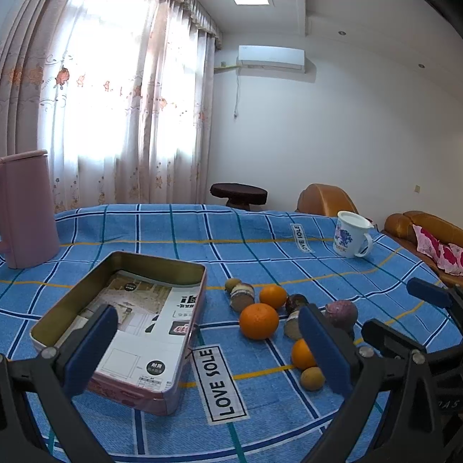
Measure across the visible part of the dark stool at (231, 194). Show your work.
Physical span ≈ 58.1 cm
Endpoints: (210, 191), (266, 201)
Span in pixels = √((266 − 210)² + (201 − 191)²) = 57 px
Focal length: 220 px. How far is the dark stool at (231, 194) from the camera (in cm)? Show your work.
Depth = focal length × physical span / span in pixels = 220 × 58.1 / 57 = 224.2 cm
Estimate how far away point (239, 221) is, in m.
0.504
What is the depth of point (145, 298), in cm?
28.9
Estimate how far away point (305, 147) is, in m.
2.189
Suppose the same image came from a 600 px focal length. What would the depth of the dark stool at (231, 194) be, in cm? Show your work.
Depth = focal length × physical span / span in pixels = 600 × 58.1 / 57 = 611.6 cm
